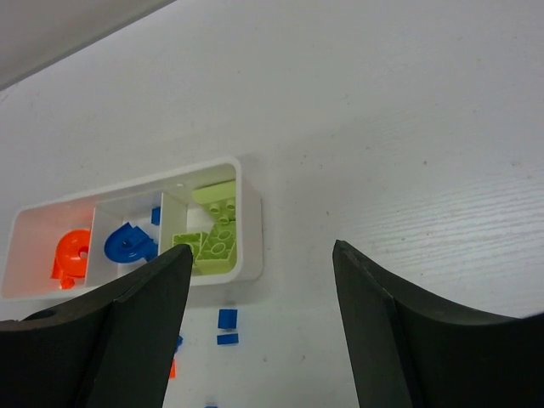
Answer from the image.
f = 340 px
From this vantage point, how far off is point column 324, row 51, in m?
Roughly 0.336 m from the viewpoint.
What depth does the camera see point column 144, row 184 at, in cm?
Roughly 29.5 cm.
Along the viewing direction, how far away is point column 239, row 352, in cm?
Around 28.0 cm.
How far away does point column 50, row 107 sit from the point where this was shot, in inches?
Looks like 19.7 in.
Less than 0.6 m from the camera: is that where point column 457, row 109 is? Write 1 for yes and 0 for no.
1
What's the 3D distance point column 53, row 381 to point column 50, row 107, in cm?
roughly 56.2 cm
